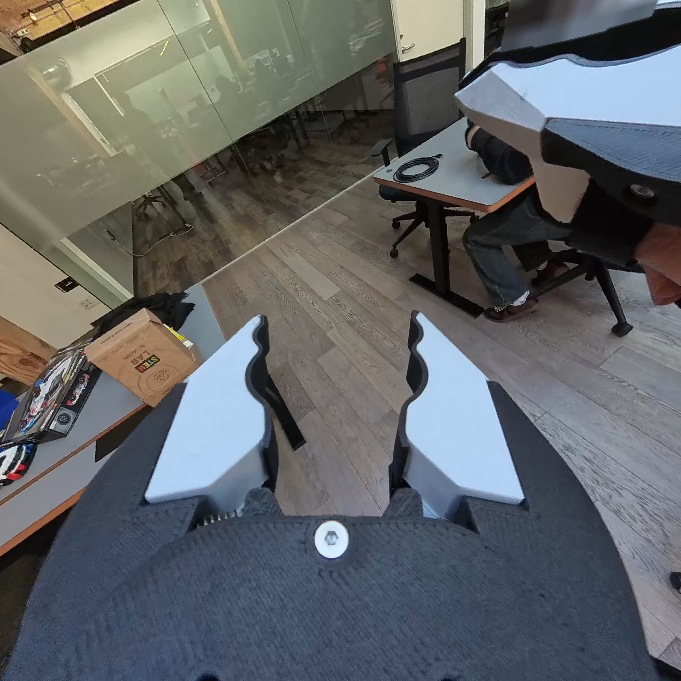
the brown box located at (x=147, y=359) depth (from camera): 34.6 in
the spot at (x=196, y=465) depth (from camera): 2.6 in
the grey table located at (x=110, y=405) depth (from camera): 41.1 in
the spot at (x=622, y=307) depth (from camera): 56.1 in
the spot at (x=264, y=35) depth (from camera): 91.9 in
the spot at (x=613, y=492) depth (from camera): 40.1 in
